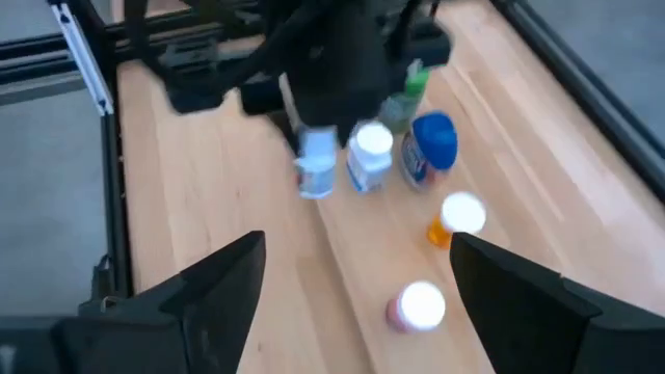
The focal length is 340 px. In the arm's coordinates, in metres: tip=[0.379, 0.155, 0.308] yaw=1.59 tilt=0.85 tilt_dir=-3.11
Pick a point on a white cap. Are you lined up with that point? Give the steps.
White cap: at (462, 209)
Going straight down, the gripper lands at: (342, 330)
Error right in the picture ≈ 0.124 m
Error up in the picture ≈ 0.107 m
Picture right, in the arm's axes = (cos(yaw), sin(yaw)) = (cos(1.59), sin(1.59)) = (-0.019, 1.000)
Picture up, in the arm's axes = (-sin(yaw), cos(yaw)) = (-1.000, -0.019)
Move = error right × picture right + error up × picture up = 0.124 × (-0.019, 1.000) + 0.107 × (-1.000, -0.019) = (-0.109, 0.122) m
Goal = tip + move = (0.379, 0.155) + (-0.109, 0.122) = (0.270, 0.277) m
Length of the move = √((-0.109)² + 0.122²) = 0.164 m
Lined up (within 0.02 m)? 0.164 ≥ 0.02, so no
